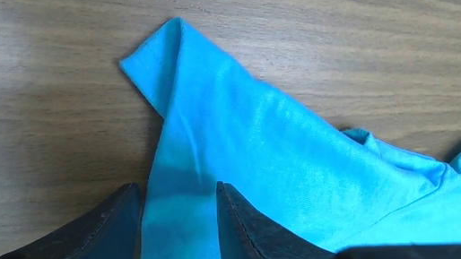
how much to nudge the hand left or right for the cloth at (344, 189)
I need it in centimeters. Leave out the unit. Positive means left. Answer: -8.2
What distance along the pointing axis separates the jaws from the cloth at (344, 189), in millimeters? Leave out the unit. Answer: 12
